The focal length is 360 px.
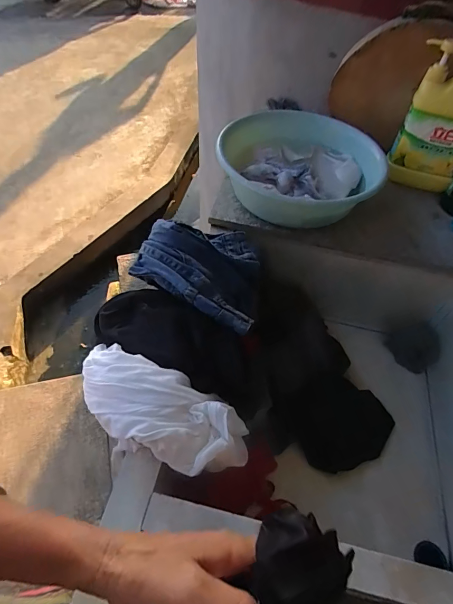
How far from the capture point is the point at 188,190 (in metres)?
2.14

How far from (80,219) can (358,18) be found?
1.46m

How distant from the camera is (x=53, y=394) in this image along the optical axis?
1227 millimetres

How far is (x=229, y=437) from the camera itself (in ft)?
1.34

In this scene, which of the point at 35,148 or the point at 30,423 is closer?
the point at 30,423

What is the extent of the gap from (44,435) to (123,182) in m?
1.40

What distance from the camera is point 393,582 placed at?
36.5cm

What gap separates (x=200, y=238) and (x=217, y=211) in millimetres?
162

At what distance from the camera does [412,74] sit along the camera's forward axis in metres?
0.65

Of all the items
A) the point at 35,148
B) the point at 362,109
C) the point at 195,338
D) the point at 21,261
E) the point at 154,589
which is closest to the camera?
the point at 154,589

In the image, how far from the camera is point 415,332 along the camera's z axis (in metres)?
0.72

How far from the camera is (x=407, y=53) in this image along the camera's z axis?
0.63 meters

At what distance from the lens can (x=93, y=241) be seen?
1699 mm

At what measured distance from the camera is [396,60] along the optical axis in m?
0.65

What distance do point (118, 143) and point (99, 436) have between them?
74.28 inches

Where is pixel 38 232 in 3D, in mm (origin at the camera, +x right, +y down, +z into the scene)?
(-912, -337, 1742)

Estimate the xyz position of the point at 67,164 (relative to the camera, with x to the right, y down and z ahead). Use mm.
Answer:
(-925, -802, 2092)

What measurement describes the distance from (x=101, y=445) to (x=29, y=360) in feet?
1.76

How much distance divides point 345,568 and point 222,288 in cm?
36.0

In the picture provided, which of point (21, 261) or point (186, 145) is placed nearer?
point (21, 261)

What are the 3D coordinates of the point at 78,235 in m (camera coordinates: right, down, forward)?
(-0.703, -0.315, 1.707)

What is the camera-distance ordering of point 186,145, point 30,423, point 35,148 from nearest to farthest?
1. point 30,423
2. point 186,145
3. point 35,148

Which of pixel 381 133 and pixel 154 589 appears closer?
pixel 154 589
